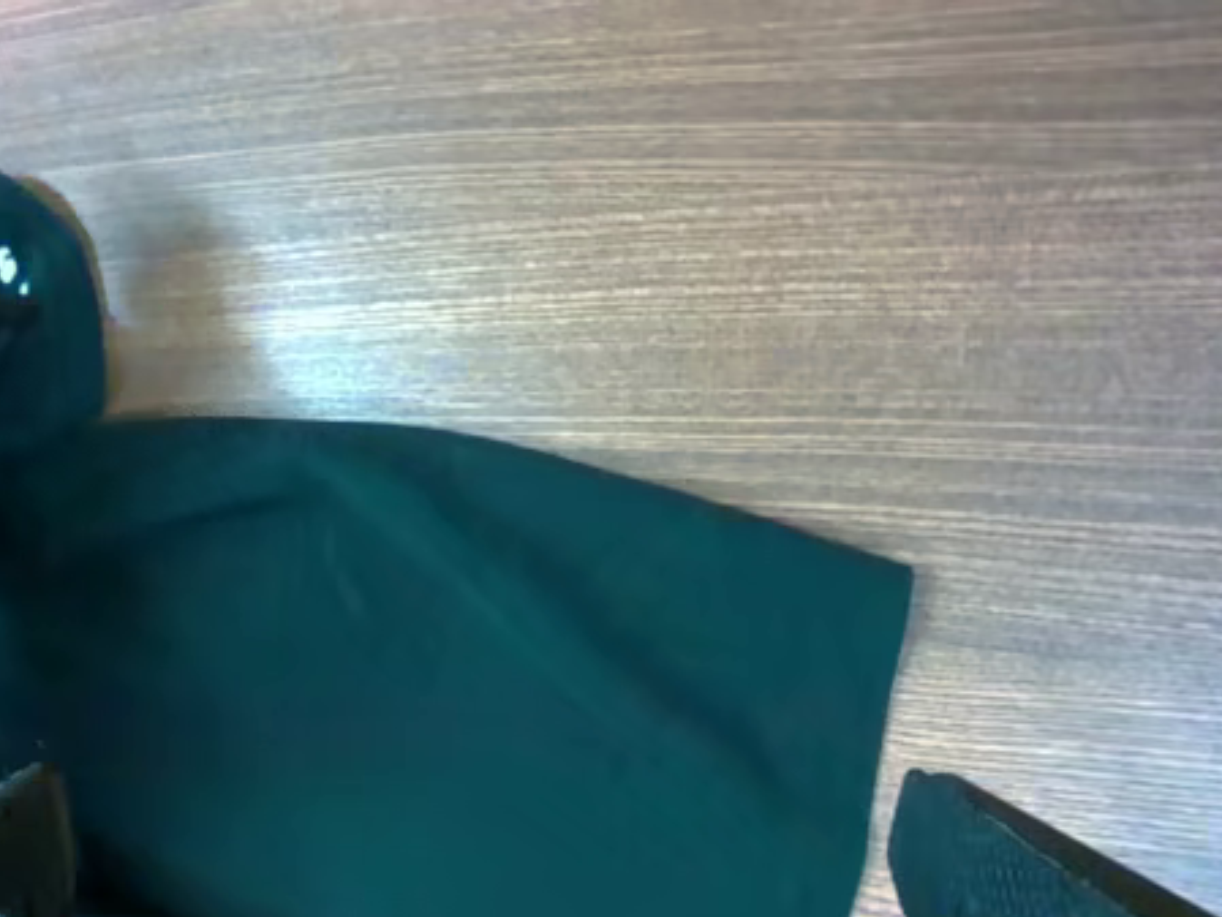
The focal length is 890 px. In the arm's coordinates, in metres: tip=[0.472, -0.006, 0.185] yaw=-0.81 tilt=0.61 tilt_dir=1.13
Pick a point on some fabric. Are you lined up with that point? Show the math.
Fabric: at (442, 689)
Going straight down, the gripper lands at: (654, 677)
Gap right in the picture ~ -0.073 m
Gap up in the picture ~ -0.005 m
Picture right, in the arm's axes = (cos(yaw), sin(yaw)) = (cos(-0.81), sin(-0.81)) = (0.689, -0.724)
Picture up, in the arm's axes = (-sin(yaw), cos(yaw)) = (0.724, 0.689)
Move = gap right * picture right + gap up * picture up = -0.073 * (0.689, -0.724) + (-0.005) * (0.724, 0.689) = (-0.054, 0.049) m
Goal = tip + move = (0.472, -0.006) + (-0.054, 0.049) = (0.418, 0.043) m
Distance to move = sqrt((-0.054)**2 + 0.049**2) = 0.073 m
Lined up (within 0.02 m)? 0.073 >= 0.02, so no
